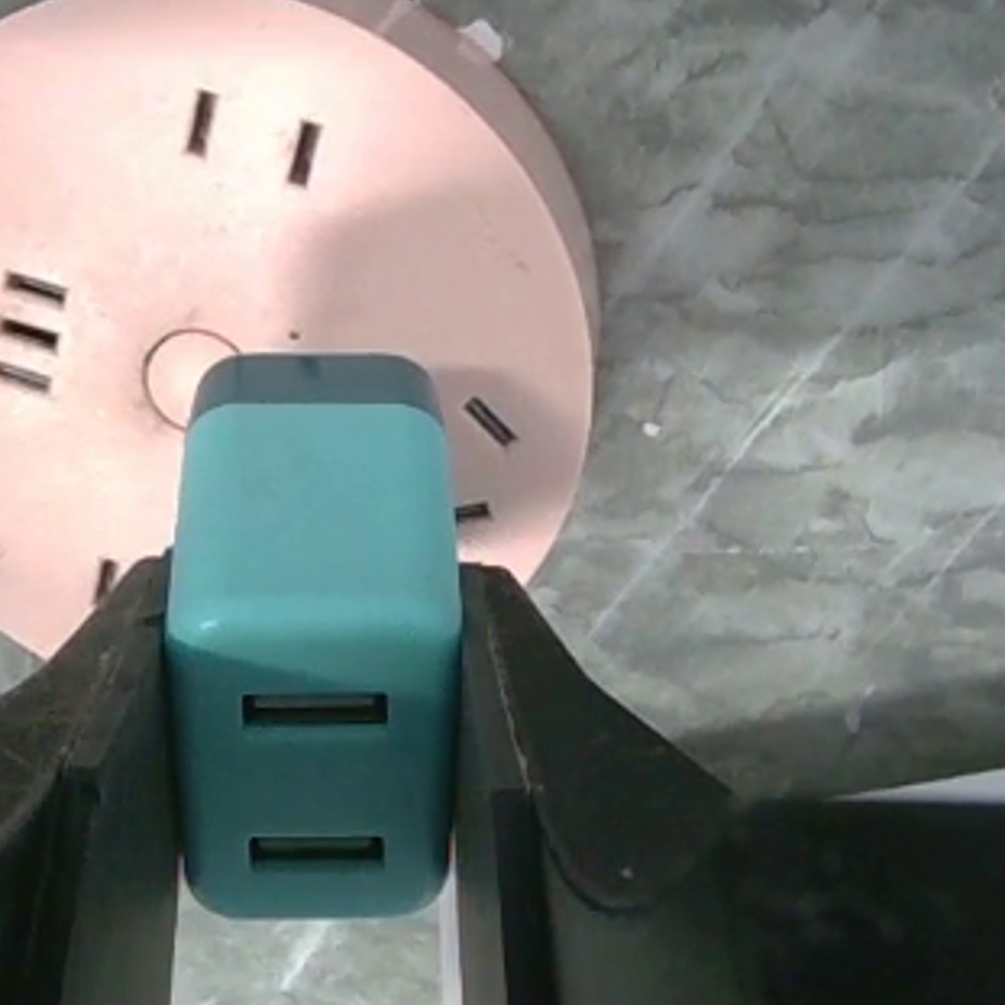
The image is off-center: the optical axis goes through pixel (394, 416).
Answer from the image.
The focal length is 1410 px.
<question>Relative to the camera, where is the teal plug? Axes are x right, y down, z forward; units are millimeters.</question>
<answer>[-7, 15, 121]</answer>
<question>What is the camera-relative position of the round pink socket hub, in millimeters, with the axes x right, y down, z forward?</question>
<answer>[-22, -30, 168]</answer>
